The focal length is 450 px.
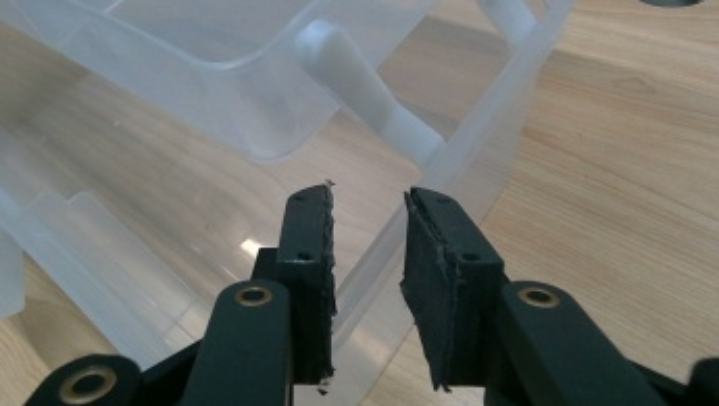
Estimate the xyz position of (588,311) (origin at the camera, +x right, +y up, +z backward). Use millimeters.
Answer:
(94, -45, -194)

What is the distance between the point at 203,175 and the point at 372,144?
0.10 m

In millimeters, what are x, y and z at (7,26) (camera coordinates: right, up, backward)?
(-329, 165, -395)

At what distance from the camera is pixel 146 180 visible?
0.26 metres

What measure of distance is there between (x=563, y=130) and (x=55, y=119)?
0.33 meters

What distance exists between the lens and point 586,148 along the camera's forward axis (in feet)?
0.79

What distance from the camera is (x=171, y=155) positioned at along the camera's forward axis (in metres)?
0.27

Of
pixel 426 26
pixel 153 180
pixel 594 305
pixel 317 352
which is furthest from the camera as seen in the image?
pixel 426 26

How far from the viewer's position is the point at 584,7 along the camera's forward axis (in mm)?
301

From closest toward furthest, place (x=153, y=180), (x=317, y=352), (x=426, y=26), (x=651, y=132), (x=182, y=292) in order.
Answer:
(x=317, y=352)
(x=182, y=292)
(x=651, y=132)
(x=153, y=180)
(x=426, y=26)

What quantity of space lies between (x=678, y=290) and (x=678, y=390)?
0.518 ft

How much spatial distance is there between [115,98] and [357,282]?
0.964 feet

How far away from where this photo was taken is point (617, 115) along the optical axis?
0.25m

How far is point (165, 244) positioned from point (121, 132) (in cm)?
10.4

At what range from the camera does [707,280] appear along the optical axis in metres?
0.20

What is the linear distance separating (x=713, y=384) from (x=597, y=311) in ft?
0.48

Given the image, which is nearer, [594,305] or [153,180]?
[594,305]

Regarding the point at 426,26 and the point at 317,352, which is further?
the point at 426,26

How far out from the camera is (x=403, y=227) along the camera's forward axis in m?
0.10

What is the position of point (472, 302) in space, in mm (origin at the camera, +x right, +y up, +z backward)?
(18, -16, -76)

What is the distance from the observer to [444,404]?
180mm

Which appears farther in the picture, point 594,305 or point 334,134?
point 334,134

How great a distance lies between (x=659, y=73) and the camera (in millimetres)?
262
